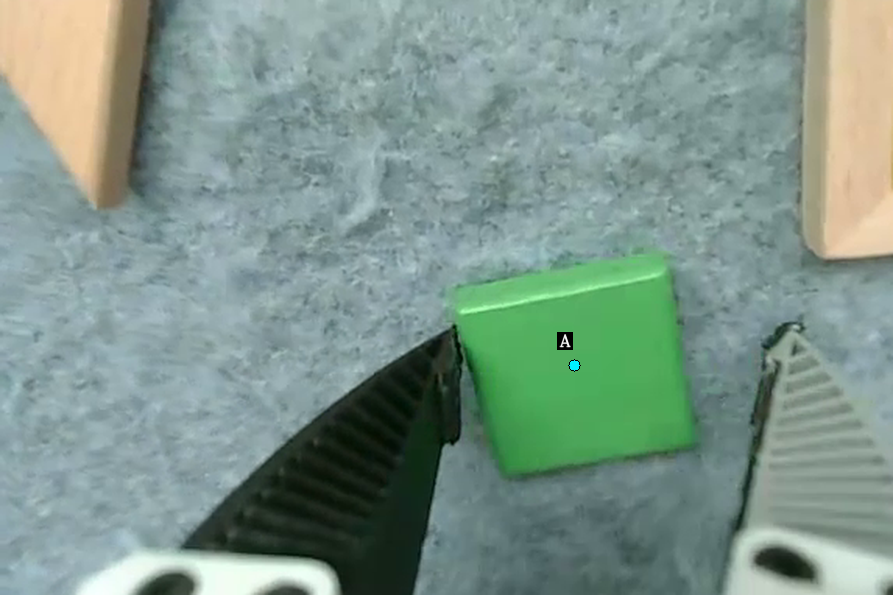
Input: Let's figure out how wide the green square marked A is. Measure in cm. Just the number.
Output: 3.4
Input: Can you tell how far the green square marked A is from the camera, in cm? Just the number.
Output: 11.5
